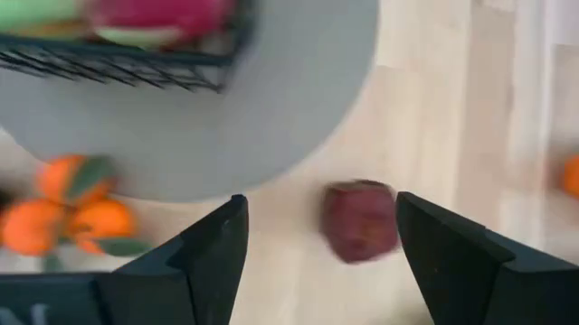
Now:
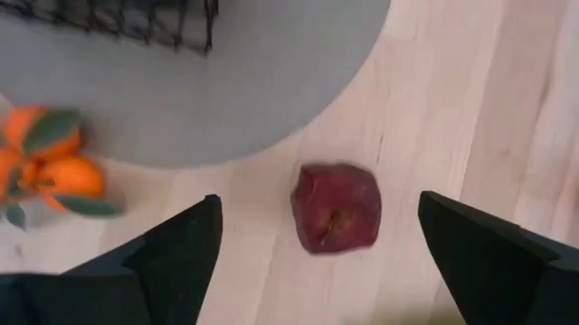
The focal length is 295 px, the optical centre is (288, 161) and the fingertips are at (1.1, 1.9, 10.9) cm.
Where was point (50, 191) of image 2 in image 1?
[84, 235]
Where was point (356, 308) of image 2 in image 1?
[380, 308]
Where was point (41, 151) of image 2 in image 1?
[78, 197]
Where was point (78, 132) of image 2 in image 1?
[108, 177]
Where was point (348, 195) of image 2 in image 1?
[374, 208]
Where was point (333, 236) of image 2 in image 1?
[365, 244]
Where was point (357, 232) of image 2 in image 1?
[382, 240]
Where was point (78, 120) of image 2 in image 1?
[110, 165]
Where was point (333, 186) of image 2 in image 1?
[360, 202]
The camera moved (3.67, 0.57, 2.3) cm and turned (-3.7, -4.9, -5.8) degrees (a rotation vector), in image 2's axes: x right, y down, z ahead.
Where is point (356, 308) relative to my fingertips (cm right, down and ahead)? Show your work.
Same point in image 1: (380, 308)
Lens distortion: small
With the camera's turn undone = (380, 308) rotated by (3.7, 4.9, 5.8) degrees = (391, 298)
Disparity in x = 391 − 356 = 35 px
Pixels from centre = 391 − 288 = 103 px
Depth = (focal length × move right − pixels from centre × move ahead) ÷ disparity = (295 × 3.67 − 103 × 2.3) ÷ 35 = (1082.65 − 236.9) ÷ 35 = 845.75 ÷ 35 = 24.2 cm
Right of the camera = (x − centre x) × depth ÷ focal length = (356 − 288) × 24.2 ÷ 295 = 5.6 cm
Down from the camera = (y − centre y) × depth ÷ focal length = (308 − 161) × 24.2 ÷ 295 = 12.1 cm
From the fingertips = (right, down, depth) − fingertips = (5.6, 12.1, 24.2) − (1.1, 1.9, 10.9) = (4.5, 10.2, 13.3) cm
Between the fingers? no
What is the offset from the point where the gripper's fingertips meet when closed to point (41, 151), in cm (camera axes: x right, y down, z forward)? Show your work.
Same point in image 1: (78, 197)
Lens distortion: small
With the camera's turn undone = (78, 197) rotated by (3.7, 4.9, 5.8) degrees = (113, 157)
Disparity in x = 113 − 41 = 72 px
Pixels from centre = 113 − 288 = -175 px
Depth = (focal length × move right − pixels from centre × move ahead) ÷ disparity = (295 × 3.67 − (-175) × 2.3) ÷ 72 = (1082.65 − (-402.5)) ÷ 72 = 1485.15 ÷ 72 = 20.6 cm
Right of the camera ≈ -17.5 cm
Down from the camera ≈ -0.7 cm
From the fingertips = (right, down, depth) − fingertips = (-17.5, -0.7, 20.6) − (1.1, 1.9, 10.9) = (-18.6, -2.6, 9.7) cm
Between the fingers? no
